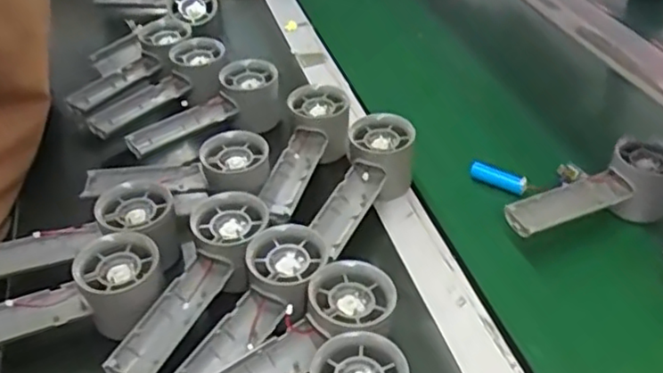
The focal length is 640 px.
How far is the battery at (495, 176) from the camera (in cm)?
58.5
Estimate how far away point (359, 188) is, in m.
0.521
